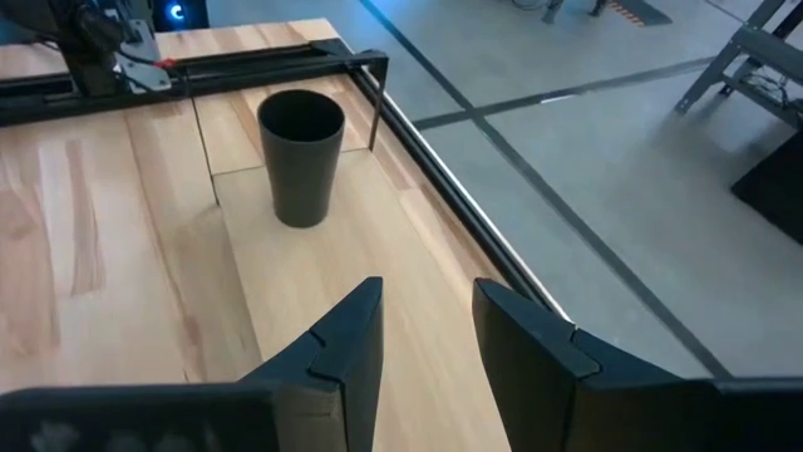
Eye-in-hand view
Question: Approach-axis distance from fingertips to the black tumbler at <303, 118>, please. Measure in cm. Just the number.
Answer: 31.8

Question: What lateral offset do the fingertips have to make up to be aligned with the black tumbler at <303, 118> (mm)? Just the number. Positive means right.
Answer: -106

